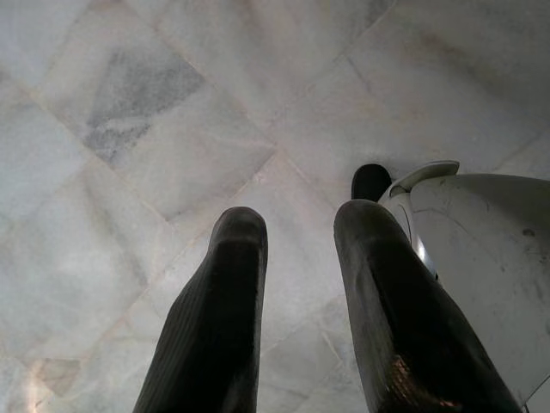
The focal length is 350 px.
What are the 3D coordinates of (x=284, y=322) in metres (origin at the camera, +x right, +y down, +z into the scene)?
(0.011, 0.221, 0.663)

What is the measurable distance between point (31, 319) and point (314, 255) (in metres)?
0.60

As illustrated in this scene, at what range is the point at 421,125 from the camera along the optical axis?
1.962 ft

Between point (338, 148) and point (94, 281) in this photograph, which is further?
point (94, 281)

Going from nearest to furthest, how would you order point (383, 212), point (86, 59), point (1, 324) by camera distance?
point (383, 212) → point (86, 59) → point (1, 324)

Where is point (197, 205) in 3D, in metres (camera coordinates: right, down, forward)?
(-0.151, -0.001, 0.654)

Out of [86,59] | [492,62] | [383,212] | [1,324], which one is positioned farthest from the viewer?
[1,324]

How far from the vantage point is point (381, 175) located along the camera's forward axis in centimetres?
60.2

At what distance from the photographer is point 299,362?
66.9 cm

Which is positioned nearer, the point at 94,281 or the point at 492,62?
the point at 492,62

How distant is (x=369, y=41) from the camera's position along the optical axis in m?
0.60

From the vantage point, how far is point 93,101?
25.68 inches

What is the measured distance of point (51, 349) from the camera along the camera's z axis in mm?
727

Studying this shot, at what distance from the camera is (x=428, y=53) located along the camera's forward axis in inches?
23.16

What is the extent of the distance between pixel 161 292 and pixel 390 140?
1.686ft

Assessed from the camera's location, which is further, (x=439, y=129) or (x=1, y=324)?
(x=1, y=324)

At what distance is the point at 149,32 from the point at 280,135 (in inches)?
11.96

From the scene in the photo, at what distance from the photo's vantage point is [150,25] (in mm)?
629

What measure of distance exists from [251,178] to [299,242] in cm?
14.6

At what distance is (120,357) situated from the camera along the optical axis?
71.0cm

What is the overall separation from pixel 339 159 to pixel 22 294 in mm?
698

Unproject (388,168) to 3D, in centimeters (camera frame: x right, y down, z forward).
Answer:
(19.2, -6.5, 61.1)

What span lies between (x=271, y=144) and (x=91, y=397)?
2.126 feet
